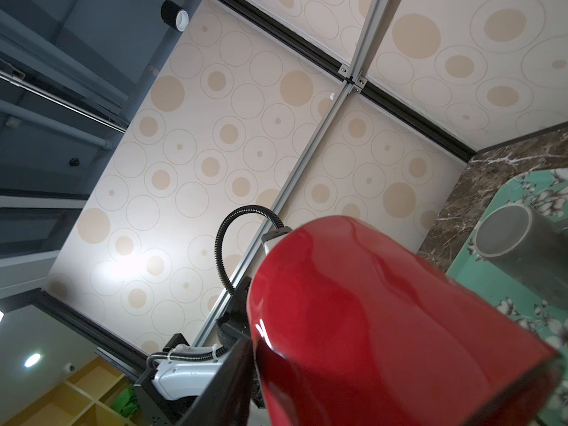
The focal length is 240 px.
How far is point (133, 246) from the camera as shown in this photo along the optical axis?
0.774 meters

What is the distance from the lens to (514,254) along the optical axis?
253 millimetres

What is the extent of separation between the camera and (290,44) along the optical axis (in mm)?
719

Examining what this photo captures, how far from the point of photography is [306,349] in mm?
70

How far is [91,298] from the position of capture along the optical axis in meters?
0.782

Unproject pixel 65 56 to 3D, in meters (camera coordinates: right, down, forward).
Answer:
(-1.640, -1.105, 1.928)

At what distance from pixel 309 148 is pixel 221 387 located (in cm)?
69.4

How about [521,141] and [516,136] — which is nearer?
[521,141]

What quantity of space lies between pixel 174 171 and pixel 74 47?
2.494 m

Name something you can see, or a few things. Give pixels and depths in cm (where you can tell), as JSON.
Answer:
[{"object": "grey upside-down mug", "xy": [536, 258], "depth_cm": 24.5}, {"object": "red cup", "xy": [386, 323]}]

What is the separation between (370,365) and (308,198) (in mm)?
687

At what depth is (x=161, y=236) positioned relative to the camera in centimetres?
76.9

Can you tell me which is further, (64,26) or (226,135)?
(64,26)

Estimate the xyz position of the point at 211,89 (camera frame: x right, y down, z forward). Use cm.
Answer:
(-22.2, -35.8, 75.7)

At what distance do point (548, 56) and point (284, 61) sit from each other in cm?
61.2

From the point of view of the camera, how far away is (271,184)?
74.6 centimetres

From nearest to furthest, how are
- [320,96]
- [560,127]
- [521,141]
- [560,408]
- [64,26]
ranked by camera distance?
[560,408]
[560,127]
[521,141]
[320,96]
[64,26]

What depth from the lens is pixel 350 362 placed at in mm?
61
